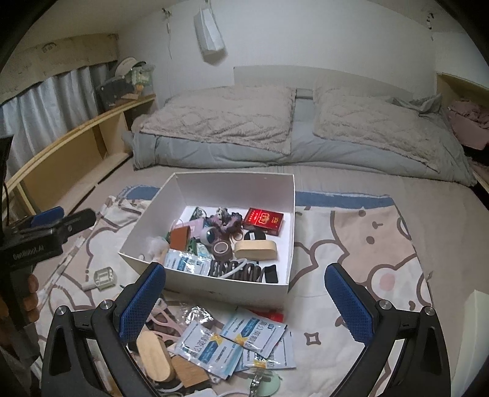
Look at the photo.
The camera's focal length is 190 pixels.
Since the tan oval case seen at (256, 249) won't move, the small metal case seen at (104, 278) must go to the right in the image to meet it.
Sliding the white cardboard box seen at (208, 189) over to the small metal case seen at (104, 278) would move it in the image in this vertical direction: down.
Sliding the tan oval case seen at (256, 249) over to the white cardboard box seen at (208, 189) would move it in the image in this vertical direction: up.
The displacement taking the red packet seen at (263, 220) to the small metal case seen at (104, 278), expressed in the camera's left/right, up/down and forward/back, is 391 mm left, 143 mm down and 95 mm back.
